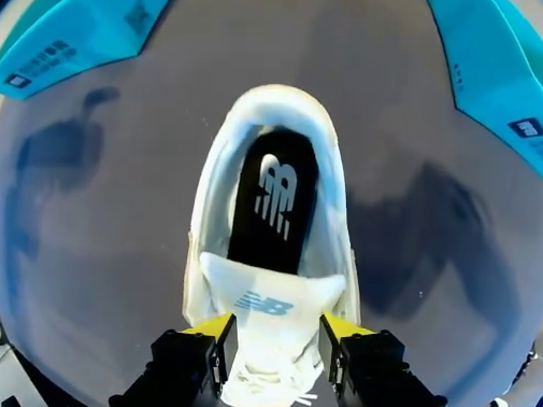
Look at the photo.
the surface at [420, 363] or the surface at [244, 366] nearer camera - The surface at [244, 366].
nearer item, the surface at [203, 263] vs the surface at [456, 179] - The surface at [203, 263].
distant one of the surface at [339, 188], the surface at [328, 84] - The surface at [328, 84].
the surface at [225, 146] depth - 119 mm.
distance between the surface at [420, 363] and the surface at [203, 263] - 330 mm.
